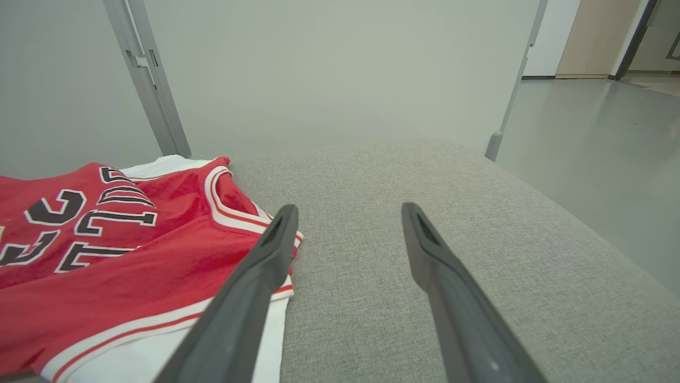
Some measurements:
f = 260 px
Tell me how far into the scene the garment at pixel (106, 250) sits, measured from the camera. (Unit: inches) About 8.7 in.
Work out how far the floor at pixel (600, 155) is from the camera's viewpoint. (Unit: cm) It's 177.3 cm away.
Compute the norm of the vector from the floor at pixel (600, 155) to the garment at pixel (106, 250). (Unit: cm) Estimated: 258.7 cm.
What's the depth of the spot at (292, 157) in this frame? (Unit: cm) Estimated at 40.9 cm.
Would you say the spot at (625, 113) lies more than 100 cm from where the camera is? yes
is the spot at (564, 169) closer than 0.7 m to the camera no
